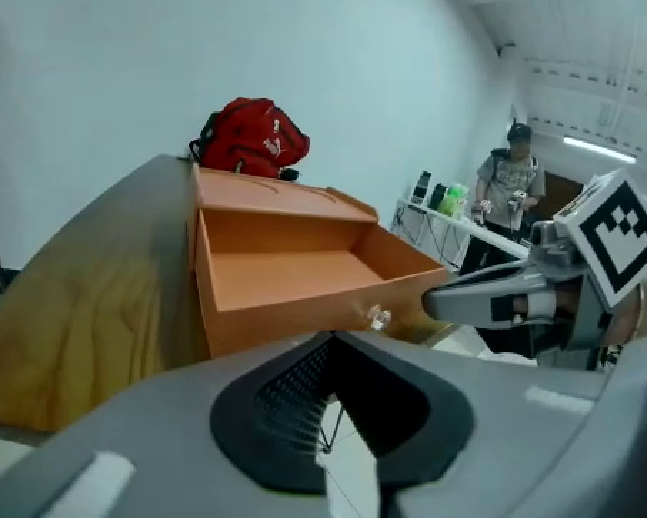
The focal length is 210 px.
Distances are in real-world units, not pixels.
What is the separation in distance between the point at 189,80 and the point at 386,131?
1.070 metres

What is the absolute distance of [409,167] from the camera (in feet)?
4.508

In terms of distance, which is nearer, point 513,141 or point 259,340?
point 259,340

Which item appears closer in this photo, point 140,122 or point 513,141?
point 140,122

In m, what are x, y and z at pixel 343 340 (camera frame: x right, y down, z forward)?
(0.010, 0.040, 0.103)

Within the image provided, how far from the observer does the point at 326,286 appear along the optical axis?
24.4cm

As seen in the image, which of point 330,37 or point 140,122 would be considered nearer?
point 140,122

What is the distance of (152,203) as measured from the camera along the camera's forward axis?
281mm

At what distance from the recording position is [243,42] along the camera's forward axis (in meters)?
0.576

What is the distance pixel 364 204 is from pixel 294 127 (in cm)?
55.9

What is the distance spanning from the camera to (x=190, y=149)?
68.2cm

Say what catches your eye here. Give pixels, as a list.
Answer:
- small clear knob (377, 320)

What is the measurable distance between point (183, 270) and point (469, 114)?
2317 mm

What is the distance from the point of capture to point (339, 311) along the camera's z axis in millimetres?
148

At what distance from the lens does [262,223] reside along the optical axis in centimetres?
22.8

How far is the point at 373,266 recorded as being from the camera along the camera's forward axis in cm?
30.9

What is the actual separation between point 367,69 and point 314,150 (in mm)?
552

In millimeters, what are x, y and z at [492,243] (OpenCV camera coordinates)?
(968, -66, 1056)
